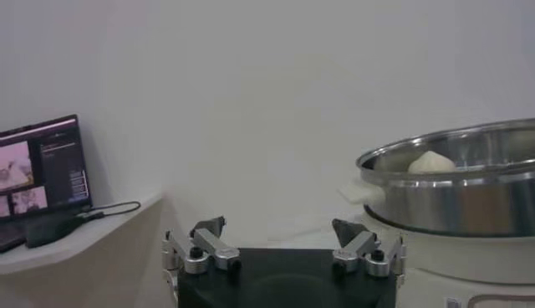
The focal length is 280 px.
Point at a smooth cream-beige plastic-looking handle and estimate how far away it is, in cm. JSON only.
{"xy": [361, 192], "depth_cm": 35.9}
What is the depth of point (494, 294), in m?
0.276
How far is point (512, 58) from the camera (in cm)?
65.7
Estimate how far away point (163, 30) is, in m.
0.697
